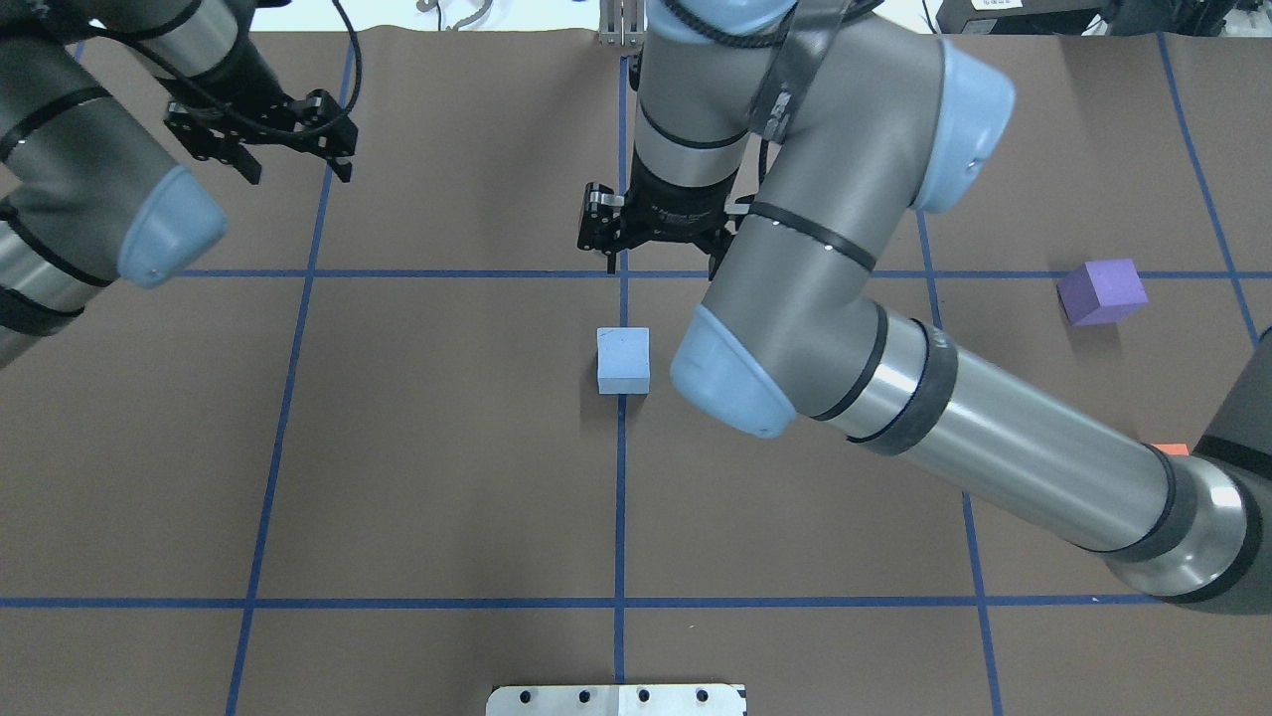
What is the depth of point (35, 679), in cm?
71.3
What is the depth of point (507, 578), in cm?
76.6
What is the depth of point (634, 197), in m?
0.507
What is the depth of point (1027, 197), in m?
0.944
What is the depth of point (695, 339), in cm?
37.5
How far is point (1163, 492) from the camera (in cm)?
41.3
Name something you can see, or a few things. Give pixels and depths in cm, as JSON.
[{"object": "purple foam block", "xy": [1098, 290], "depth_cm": 83.5}]
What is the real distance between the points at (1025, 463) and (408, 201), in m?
0.803
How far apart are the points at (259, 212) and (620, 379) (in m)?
0.547
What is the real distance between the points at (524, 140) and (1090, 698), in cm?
95.0
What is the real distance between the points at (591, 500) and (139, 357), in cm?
58.4
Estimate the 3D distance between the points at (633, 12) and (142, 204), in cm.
74.1
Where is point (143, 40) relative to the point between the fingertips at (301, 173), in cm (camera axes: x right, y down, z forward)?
-0.5, -3.5, -21.0
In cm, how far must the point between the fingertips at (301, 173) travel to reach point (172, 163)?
23.5
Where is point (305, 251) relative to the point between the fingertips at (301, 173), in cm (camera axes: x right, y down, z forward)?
-10.1, 4.2, 21.9
